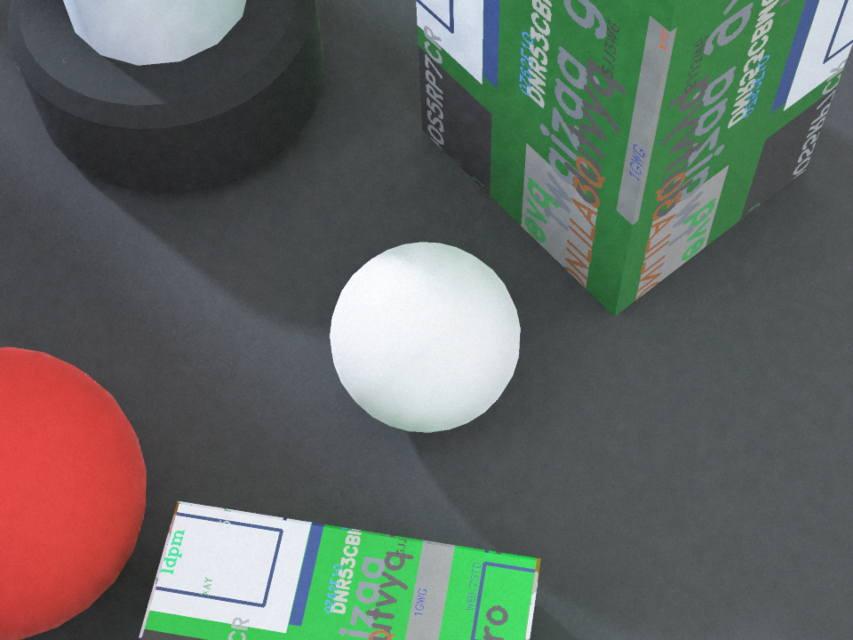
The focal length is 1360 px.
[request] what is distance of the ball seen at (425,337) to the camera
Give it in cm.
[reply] Looks like 28.5 cm.
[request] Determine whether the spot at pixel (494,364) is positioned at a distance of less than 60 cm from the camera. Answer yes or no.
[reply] Yes.
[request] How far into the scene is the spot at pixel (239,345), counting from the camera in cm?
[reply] Roughly 33.1 cm from the viewpoint.
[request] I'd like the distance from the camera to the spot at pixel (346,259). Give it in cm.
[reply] About 34.3 cm from the camera.
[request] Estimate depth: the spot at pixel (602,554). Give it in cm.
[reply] Roughly 30.3 cm.
